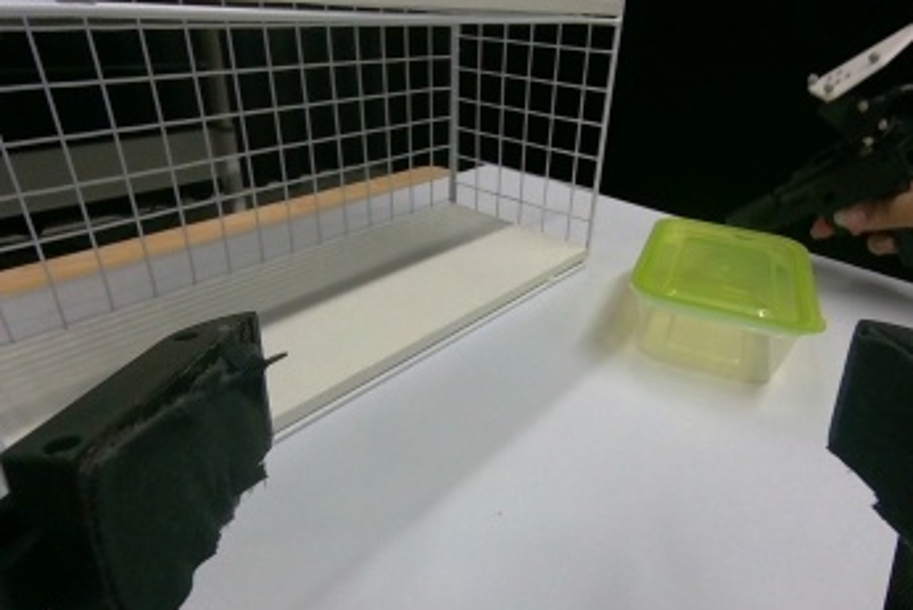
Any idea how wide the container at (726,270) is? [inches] 4.3 inches
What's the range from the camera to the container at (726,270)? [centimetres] 37.3 centimetres
